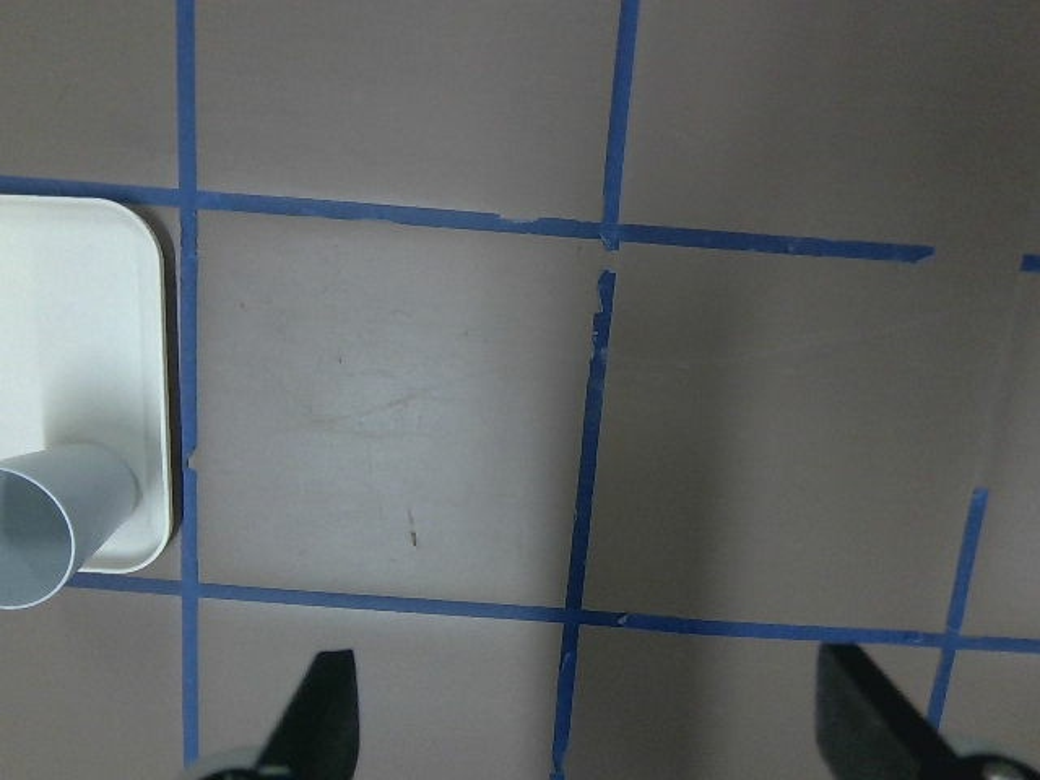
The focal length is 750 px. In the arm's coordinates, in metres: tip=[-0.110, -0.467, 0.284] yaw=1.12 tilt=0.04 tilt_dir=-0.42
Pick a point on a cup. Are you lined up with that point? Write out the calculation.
Cup: at (67, 494)
Going straight down, the gripper lands at: (548, 413)
Offset right in the image ≈ -0.245 m
Offset up in the image ≈ -0.022 m
Image right, in the arm's axes = (cos(yaw), sin(yaw)) = (cos(1.12), sin(1.12)) = (0.436, 0.900)
Image up, in the arm's axes = (-sin(yaw), cos(yaw)) = (-0.900, 0.436)
Move = offset right × image right + offset up × image up = -0.245 × (0.436, 0.900) + (-0.022) × (-0.900, 0.436) = (-0.087, -0.230) m
New position = tip + move = (-0.110, -0.467) + (-0.087, -0.230) = (-0.197, -0.697) m
Length of the move = √((-0.087)² + (-0.230)²) = 0.246 m
Lined up (within 0.02 m)? 0.246 ≥ 0.02, so no
